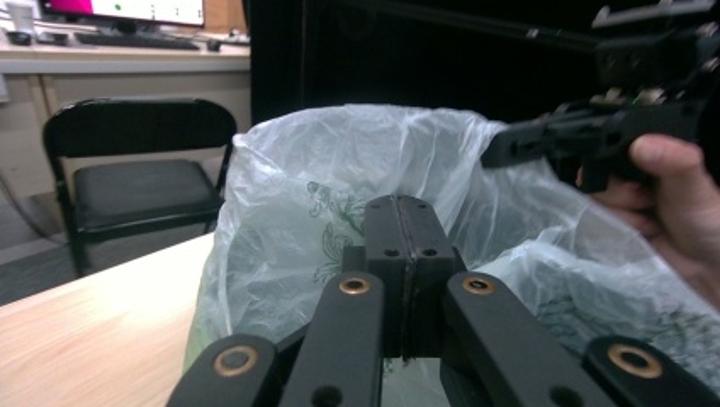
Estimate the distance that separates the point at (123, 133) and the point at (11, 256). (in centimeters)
Approximately 92.7 centimeters.
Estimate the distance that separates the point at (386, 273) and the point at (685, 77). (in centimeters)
Approximately 25.2 centimeters.
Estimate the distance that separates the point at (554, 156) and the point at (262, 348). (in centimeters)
Approximately 23.1 centimeters.
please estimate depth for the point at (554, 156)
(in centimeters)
23.5 centimeters.
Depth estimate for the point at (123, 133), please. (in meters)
I'd estimate 0.912 meters.
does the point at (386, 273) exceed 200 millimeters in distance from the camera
no
